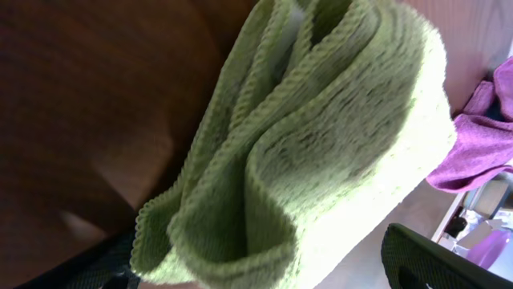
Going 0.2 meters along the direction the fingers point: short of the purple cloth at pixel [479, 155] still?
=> yes
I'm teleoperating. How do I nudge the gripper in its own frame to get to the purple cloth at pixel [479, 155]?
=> Move the gripper 0.332 meters right, 0.112 meters down and 0.271 meters forward.
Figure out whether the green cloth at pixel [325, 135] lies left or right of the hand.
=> Right, no doubt.
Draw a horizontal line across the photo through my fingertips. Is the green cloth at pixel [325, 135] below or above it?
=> The green cloth at pixel [325, 135] appears above the fingertips in the photo.
